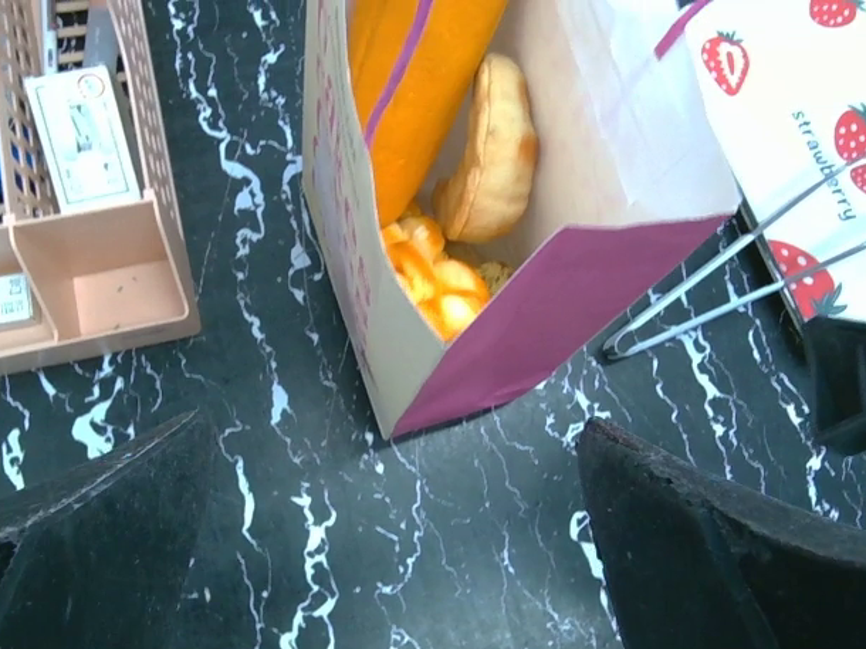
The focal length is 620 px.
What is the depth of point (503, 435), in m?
0.45
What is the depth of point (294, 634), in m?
0.40
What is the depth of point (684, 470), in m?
0.10
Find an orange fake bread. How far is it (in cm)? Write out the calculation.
Position in the image: (481, 199)
Edges: (464, 242), (524, 78)
Size in the image = sqrt((524 - 464)^2 + (242 - 78)^2) = 175 px
Physical size: about 9.2 cm
Depth = focal length * physical size / size in the image = 620 * 9.2 / 175 = 32.6 cm
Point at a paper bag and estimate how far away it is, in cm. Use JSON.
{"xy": [636, 195], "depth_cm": 24.9}
